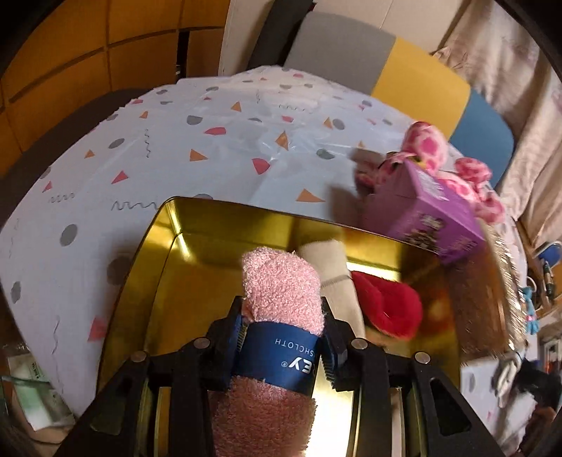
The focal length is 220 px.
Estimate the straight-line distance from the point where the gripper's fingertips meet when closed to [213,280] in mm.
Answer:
75

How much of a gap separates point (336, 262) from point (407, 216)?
7.5 centimetres

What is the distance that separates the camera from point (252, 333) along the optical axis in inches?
3.52

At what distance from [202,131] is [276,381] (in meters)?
0.34

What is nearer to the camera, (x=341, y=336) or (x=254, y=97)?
(x=341, y=336)

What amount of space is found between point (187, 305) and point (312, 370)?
0.12m

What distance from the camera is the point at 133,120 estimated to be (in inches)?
11.42

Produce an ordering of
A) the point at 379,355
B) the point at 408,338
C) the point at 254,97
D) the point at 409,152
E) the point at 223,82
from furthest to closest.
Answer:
the point at 223,82 → the point at 254,97 → the point at 409,152 → the point at 408,338 → the point at 379,355

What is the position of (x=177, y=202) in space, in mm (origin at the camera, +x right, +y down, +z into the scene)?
(-83, -35, 160)

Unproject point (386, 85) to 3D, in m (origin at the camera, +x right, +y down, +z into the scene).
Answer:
(0.409, -0.611, 0.578)

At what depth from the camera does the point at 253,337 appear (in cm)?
8.7

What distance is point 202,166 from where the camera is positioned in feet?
0.82

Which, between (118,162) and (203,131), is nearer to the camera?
(118,162)

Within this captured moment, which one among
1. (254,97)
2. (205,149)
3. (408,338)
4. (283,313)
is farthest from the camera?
(254,97)

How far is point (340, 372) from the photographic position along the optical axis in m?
0.07

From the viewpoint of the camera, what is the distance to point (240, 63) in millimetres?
902

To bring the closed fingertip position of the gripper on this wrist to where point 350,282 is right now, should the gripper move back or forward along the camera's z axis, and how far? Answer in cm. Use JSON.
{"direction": "forward", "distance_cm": 3.5}

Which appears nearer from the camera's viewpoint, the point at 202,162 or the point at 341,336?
the point at 341,336

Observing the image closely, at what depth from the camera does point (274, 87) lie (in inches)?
16.74

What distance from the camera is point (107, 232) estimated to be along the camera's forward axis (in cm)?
17.9

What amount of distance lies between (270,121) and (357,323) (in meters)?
0.34

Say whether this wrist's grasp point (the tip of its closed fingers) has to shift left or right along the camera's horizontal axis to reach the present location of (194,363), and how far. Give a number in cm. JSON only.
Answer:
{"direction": "left", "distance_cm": 3.0}

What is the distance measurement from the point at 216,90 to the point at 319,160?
1.044ft

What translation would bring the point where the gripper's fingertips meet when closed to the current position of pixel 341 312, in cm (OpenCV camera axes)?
(4.8, 1.7, 2.5)

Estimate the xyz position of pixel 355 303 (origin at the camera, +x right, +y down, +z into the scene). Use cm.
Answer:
(6.1, 4.6, 15.8)

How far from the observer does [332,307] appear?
15.8 centimetres

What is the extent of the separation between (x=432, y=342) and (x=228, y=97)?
531 millimetres
